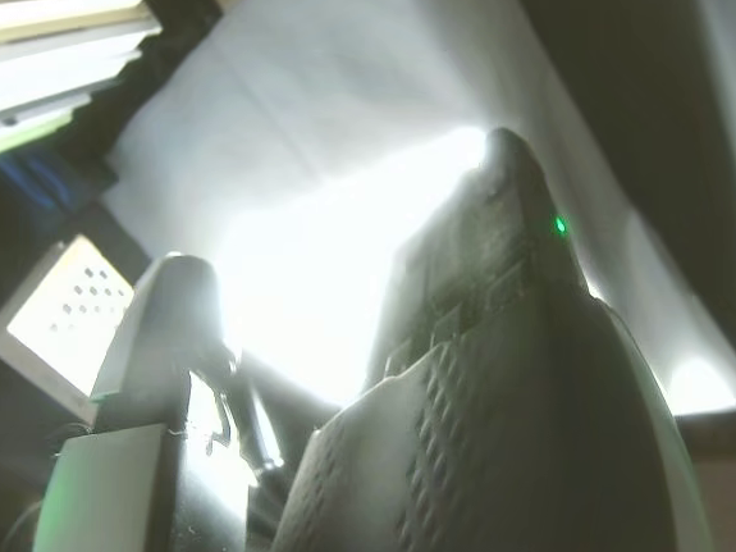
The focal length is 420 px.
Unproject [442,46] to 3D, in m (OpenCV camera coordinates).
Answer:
(0.050, -0.155, 0.290)

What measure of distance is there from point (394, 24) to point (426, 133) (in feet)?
0.239

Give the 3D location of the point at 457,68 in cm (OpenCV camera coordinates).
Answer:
(6.2, -14.3, 29.4)

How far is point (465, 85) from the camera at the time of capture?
294mm

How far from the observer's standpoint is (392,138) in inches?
12.88

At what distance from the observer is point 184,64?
35.4 cm

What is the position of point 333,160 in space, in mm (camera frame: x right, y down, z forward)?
(-28, -94, 352)

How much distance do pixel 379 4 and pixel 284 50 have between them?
0.256ft

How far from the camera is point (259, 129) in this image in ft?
1.182

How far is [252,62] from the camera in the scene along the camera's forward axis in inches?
13.07

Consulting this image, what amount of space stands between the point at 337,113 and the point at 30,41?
0.184m

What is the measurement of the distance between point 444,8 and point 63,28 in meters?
0.217

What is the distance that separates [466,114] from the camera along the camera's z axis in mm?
305

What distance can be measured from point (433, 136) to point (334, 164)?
85 mm

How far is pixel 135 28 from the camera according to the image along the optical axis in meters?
0.245

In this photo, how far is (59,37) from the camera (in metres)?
0.212

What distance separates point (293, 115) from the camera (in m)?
0.343
